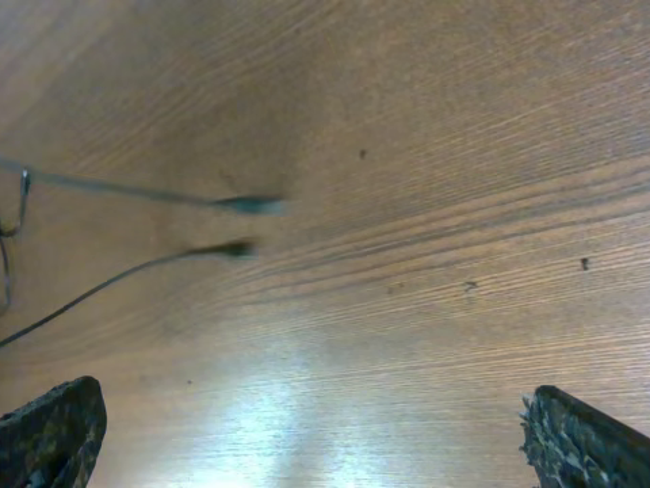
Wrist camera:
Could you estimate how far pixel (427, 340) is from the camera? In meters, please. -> Around 0.303 meters.
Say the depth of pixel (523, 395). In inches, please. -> It's 11.1 inches away.
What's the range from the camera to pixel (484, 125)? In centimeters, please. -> About 25.5 centimeters from the camera.
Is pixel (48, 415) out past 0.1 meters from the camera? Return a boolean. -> False
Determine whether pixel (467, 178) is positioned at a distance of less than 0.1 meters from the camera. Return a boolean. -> False
